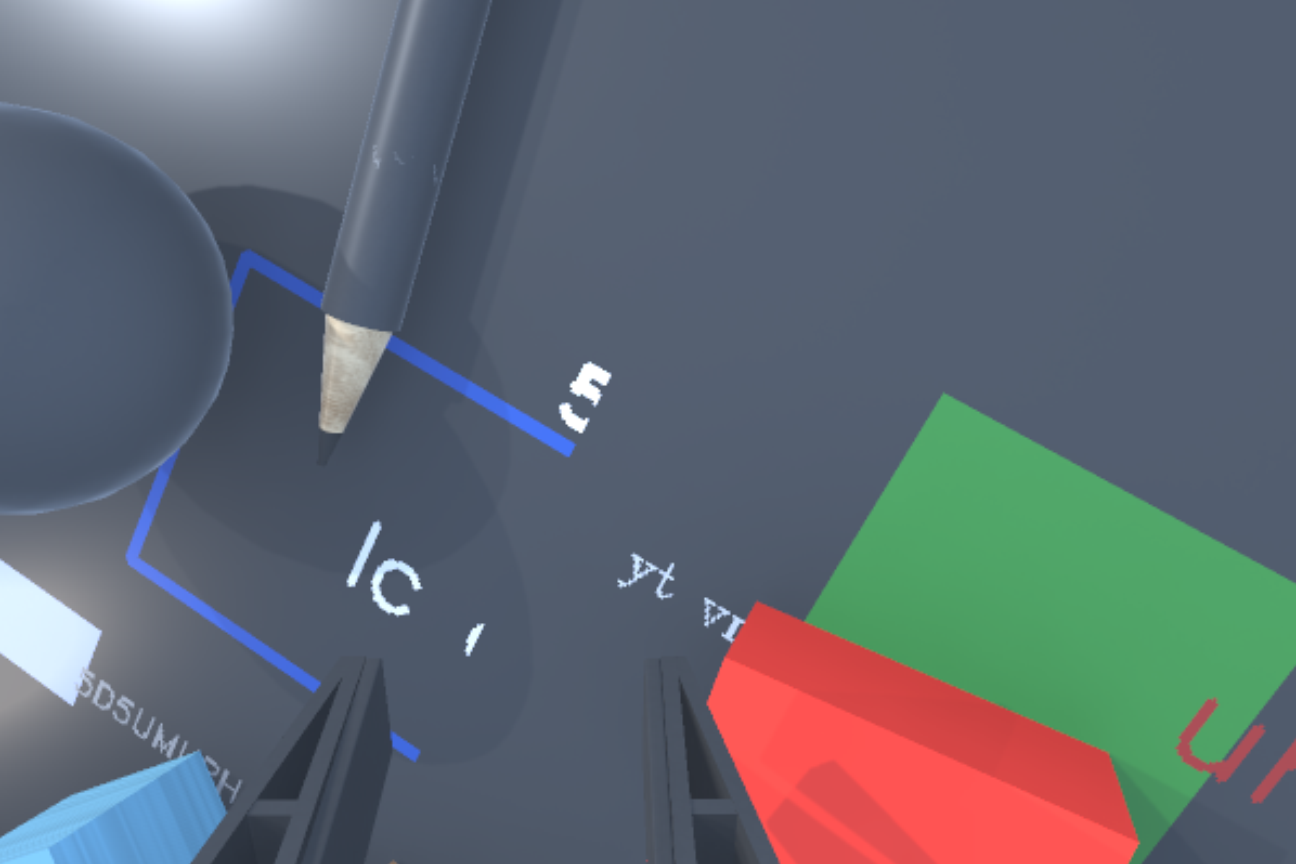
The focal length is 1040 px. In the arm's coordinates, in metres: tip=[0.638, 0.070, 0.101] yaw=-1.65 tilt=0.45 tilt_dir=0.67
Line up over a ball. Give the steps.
Ball: pixel (59, 312)
Where the gripper would land: (624, 593)
Error right in the picture: about -0.058 m
Error up in the picture: about 0.043 m
Picture right, in the arm's axes = (cos(yaw), sin(yaw)) = (cos(-1.65), sin(-1.65)) = (-0.079, -0.997)
Picture up, in the arm's axes = (-sin(yaw), cos(yaw)) = (0.997, -0.079)
Move = error right * picture right + error up * picture up = -0.058 * (-0.079, -0.997) + 0.043 * (0.997, -0.079) = (0.047, 0.054) m
Target = tip + move = (0.638, 0.070) + (0.047, 0.054) = (0.685, 0.124) m
Length of the move = sqrt(0.047^2 + 0.054^2) = 0.072 m
Lined up before moving (within 0.02 m)? 0.072 >= 0.02, so no
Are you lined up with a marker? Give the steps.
Marker: pixel (406, 148)
Where the gripper would land: (624, 593)
Error right in the picture: about -0.028 m
Error up in the picture: about 0.064 m
Picture right, in the arm's axes = (cos(yaw), sin(yaw)) = (cos(-1.65), sin(-1.65)) = (-0.079, -0.997)
Picture up, in the arm's axes = (-sin(yaw), cos(yaw)) = (0.997, -0.079)
Move = error right * picture right + error up * picture up = -0.028 * (-0.079, -0.997) + 0.064 * (0.997, -0.079) = (0.066, 0.023) m
Target = tip + move = (0.638, 0.070) + (0.066, 0.023) = (0.704, 0.093) m
Length of the move = sqrt(0.066^2 + 0.023^2) = 0.070 m
Lined up (within 0.02 m)? 0.070 >= 0.02, so no
